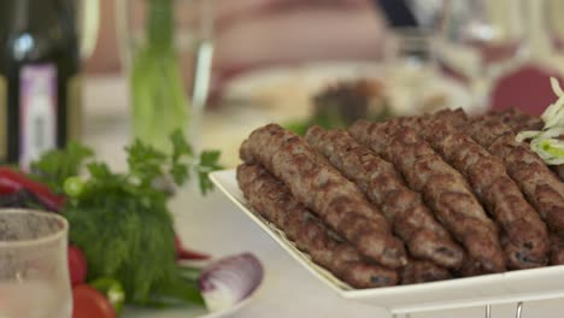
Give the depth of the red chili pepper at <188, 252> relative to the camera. Approximately 184.8cm.
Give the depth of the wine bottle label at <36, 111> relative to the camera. Approximately 245.0cm.
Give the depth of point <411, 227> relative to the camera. Approximately 137.5cm.
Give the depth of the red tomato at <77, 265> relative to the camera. Approximately 168.3cm.
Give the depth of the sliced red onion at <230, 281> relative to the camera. Approximately 171.4cm.
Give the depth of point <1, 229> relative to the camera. Approximately 152.5cm.
